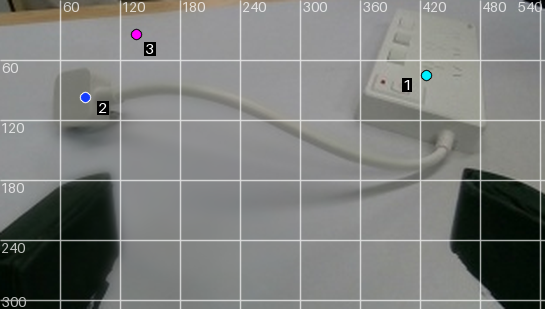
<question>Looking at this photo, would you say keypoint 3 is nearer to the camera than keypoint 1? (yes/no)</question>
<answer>no</answer>
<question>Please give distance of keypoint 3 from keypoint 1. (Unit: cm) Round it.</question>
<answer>approx. 27 cm</answer>
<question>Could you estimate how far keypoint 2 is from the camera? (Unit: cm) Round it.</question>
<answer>approx. 23 cm</answer>
